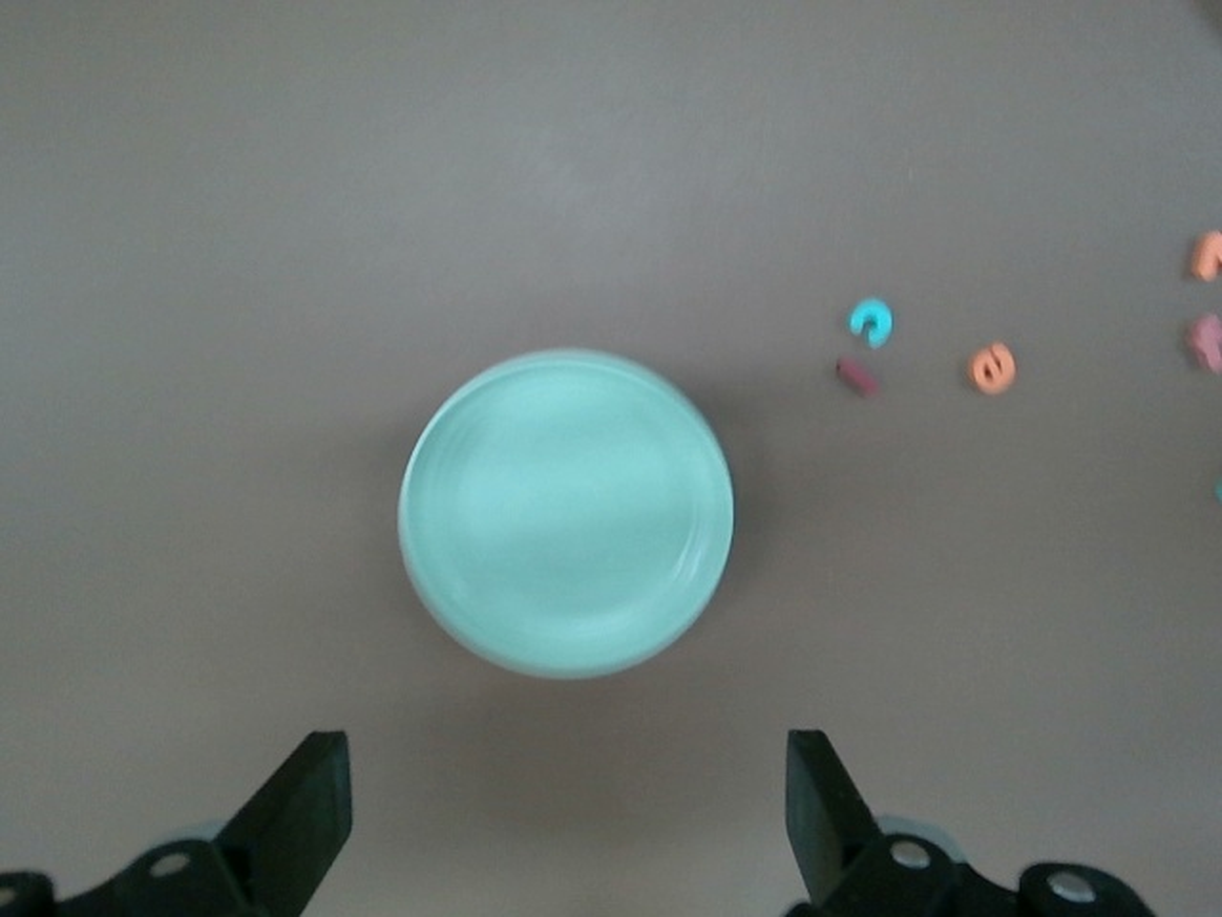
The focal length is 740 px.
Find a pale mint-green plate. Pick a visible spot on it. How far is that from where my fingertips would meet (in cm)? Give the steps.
Where the fingertips would meet: at (570, 746), depth ≈ 16.4 cm
Pale mint-green plate: at (566, 501), depth ≈ 45.7 cm
Forward = object depth - fingertip depth = 45.7 - 16.4 = 29.3 cm
Right of the fingertips ≈ -2.1 cm
Down from the fingertips ≈ -4.1 cm
Distance = sqrt(forward^2 + right^2 + down^2) = sqrt(29.3^2 + (-2.1)^2 + (-4.1)^2) = 29.7 cm
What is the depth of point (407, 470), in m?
0.43
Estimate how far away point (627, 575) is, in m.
0.47
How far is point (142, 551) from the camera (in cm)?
46.0
